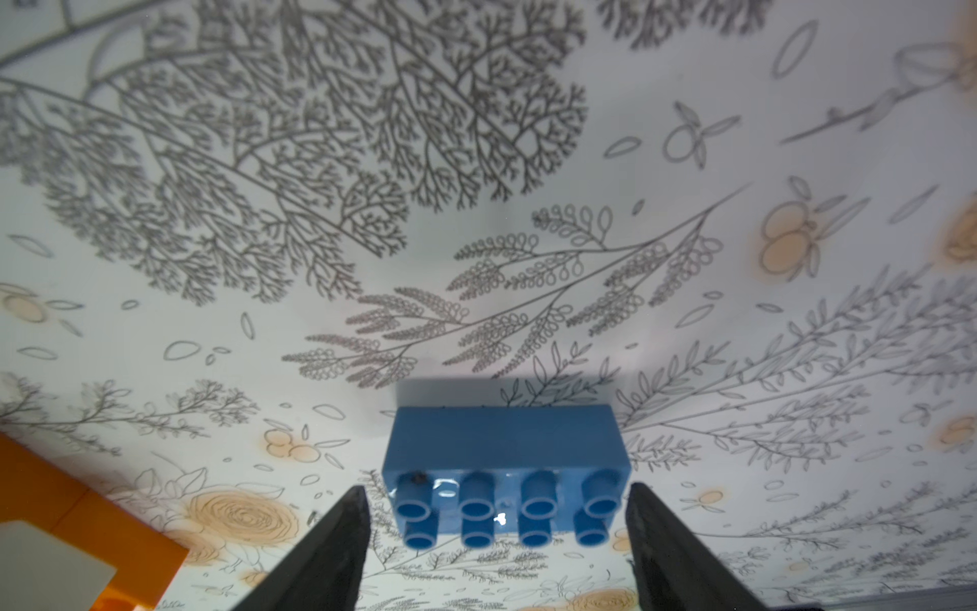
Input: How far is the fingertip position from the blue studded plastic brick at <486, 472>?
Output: 1.9 cm
